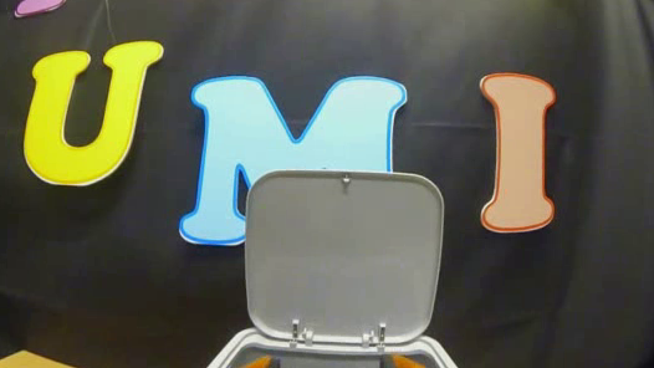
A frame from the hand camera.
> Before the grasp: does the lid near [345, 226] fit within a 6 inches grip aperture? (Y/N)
N
